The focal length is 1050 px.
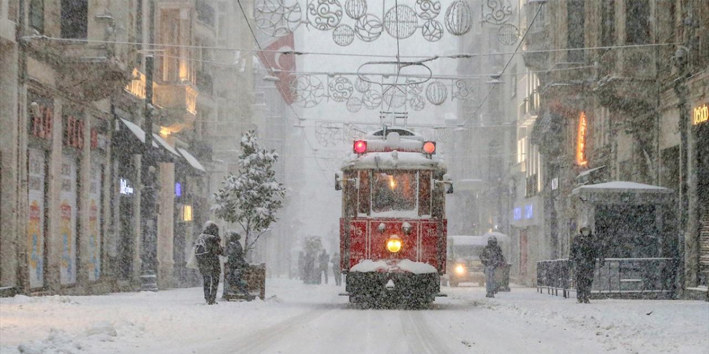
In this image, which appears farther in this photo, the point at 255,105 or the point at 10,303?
the point at 255,105

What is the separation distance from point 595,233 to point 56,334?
1749 centimetres

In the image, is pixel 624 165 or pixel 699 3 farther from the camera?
pixel 624 165

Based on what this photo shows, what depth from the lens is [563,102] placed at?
37.4 metres

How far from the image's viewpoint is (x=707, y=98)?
24.8 meters

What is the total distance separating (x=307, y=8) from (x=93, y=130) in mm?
9938

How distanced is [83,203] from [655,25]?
16.6 metres

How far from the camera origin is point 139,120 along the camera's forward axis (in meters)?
35.1

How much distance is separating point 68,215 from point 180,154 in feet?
36.5

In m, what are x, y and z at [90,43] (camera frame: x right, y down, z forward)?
(-6.76, -3.41, 26.97)

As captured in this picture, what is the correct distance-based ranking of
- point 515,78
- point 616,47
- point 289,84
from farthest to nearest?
point 515,78 → point 289,84 → point 616,47

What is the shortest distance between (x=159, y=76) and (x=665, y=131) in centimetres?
1767

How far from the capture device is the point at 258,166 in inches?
1323

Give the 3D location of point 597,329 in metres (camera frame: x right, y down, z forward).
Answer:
(3.53, 2.21, 15.28)

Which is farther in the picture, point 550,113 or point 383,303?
point 550,113

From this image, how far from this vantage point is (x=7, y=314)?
57.5 ft

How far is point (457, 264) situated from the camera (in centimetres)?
4531

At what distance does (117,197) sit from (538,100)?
2508 cm

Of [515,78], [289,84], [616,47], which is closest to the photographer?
[616,47]

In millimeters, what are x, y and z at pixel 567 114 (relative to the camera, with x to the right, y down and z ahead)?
(8102, -2371, 40125)

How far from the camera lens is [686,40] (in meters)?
26.4

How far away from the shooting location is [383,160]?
21.8 meters

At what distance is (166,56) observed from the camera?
35.6 meters
